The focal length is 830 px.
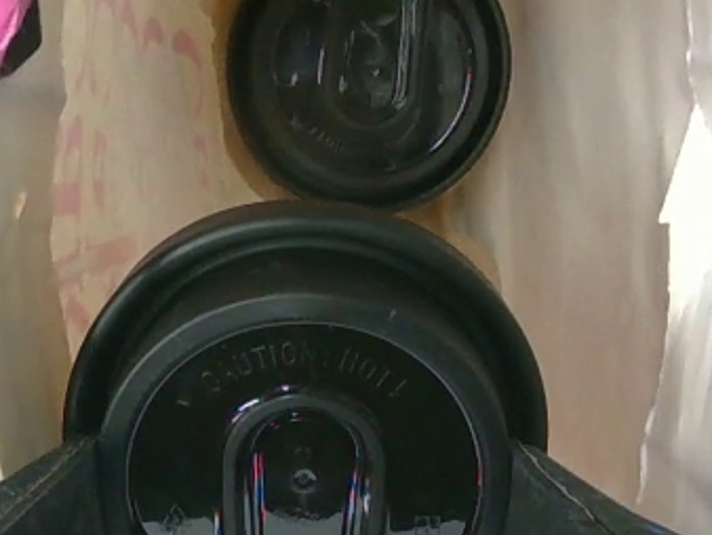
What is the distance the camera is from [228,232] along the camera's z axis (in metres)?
0.14

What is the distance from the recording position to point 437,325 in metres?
0.13

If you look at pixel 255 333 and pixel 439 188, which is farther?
pixel 439 188

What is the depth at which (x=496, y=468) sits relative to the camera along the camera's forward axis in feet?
0.44

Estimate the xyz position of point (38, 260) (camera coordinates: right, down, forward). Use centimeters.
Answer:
(-5.7, -0.1, 14.8)

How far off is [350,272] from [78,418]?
0.05 metres

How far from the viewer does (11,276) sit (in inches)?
5.30

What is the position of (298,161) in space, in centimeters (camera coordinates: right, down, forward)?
(-2.0, -3.5, 28.0)

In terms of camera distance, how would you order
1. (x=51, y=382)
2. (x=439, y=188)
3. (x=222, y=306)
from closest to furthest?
(x=222, y=306), (x=51, y=382), (x=439, y=188)

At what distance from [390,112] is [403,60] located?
16 millimetres

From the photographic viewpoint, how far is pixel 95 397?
0.14 meters

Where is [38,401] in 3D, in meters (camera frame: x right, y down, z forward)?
(-0.057, 0.024, 0.144)

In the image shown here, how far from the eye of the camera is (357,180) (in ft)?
0.91

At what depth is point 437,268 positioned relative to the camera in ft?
0.46

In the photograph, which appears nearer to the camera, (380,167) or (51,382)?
(51,382)

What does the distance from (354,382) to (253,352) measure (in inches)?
0.67

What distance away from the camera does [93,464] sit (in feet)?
0.44

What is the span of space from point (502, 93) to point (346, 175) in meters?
0.06

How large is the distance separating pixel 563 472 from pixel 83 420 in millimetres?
81

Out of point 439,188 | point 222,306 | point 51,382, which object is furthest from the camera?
point 439,188

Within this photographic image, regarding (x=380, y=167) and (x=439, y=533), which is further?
(x=380, y=167)

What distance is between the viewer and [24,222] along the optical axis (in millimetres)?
140
